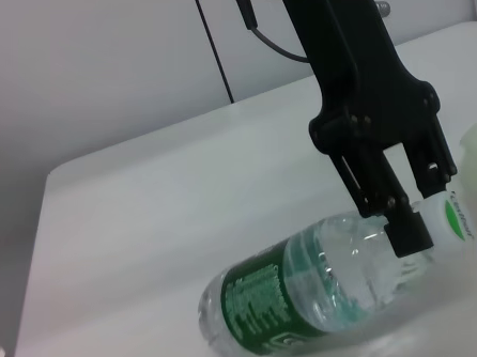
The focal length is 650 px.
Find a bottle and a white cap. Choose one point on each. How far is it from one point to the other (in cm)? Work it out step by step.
Bottle: at (306, 290), depth ≈ 34.4 cm
White cap: at (446, 216), depth ≈ 33.3 cm
Gap in the image plane ≈ 8.3 cm
Depth gap = 34.4 - 33.3 = 1.1 cm
Total distance = sqrt(gap in the image plane^2 + depth gap^2) = sqrt(8.3^2 + 1.1^2) = 8.4 cm
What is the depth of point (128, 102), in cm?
84.3
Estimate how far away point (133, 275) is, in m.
0.543
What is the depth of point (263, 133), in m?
0.746
